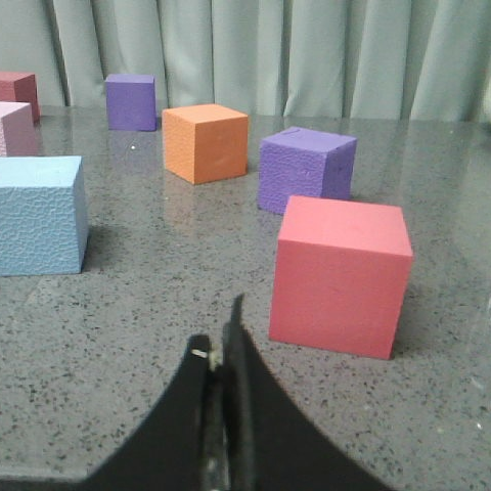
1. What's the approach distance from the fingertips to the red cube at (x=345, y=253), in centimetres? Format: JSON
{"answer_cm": 11.8}
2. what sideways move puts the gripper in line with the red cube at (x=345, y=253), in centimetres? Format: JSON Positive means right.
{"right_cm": 5.8}
